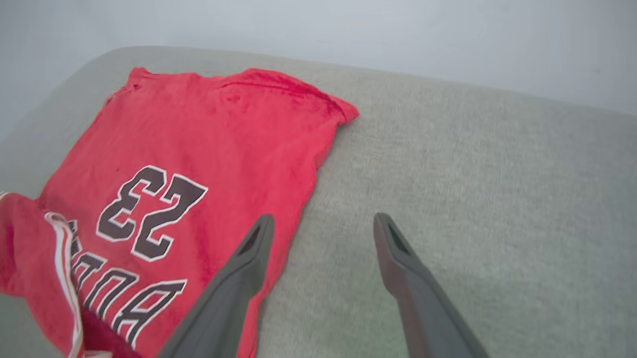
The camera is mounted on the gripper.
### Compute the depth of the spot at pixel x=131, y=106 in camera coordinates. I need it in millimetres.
About 323 mm.

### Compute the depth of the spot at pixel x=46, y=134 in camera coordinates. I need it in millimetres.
About 342 mm.

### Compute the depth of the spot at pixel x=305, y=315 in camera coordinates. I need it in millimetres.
About 172 mm.

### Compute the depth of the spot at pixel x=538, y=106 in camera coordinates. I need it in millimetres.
About 251 mm.

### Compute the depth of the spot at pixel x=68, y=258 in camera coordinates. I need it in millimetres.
About 197 mm.

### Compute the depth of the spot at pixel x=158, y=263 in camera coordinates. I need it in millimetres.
About 200 mm.

